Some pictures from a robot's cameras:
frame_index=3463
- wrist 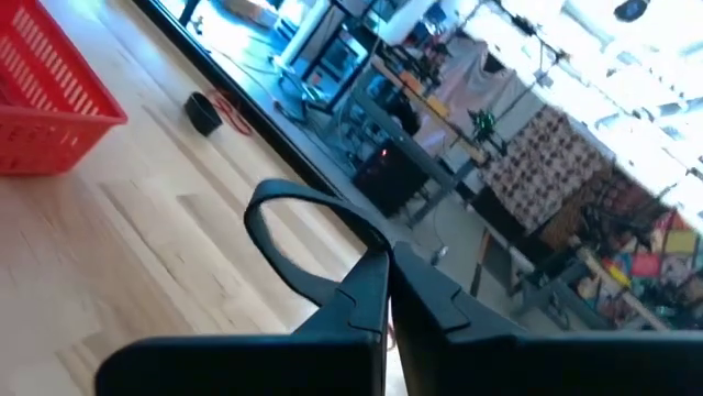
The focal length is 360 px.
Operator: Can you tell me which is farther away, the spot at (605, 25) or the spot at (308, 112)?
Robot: The spot at (308, 112).
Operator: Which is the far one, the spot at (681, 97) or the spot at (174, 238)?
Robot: The spot at (681, 97).
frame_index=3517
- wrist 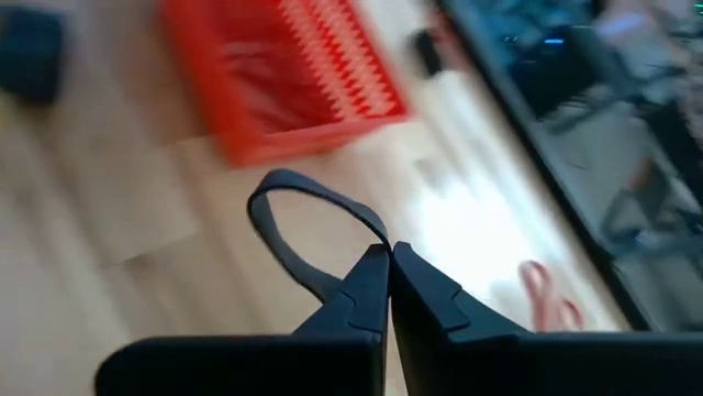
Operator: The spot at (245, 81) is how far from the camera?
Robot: 0.23 meters.
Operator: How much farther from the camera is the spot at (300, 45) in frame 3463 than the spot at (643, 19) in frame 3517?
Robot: 1.61 meters.
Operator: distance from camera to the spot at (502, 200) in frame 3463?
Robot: 3.21 meters.
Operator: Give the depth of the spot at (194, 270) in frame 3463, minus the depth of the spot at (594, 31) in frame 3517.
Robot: -2.10 meters.
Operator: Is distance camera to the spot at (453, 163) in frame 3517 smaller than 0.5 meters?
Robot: Yep.
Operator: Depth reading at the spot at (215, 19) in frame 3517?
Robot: 0.23 meters.
